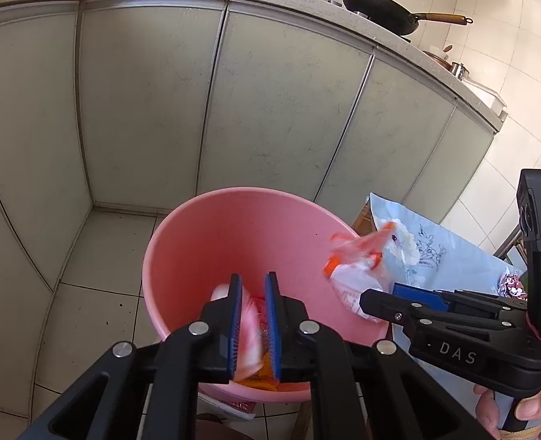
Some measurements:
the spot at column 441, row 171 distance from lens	843 mm
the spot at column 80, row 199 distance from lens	618 mm
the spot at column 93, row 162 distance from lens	612 mm
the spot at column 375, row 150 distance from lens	742 mm
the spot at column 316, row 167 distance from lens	762 mm
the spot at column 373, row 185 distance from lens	847 mm
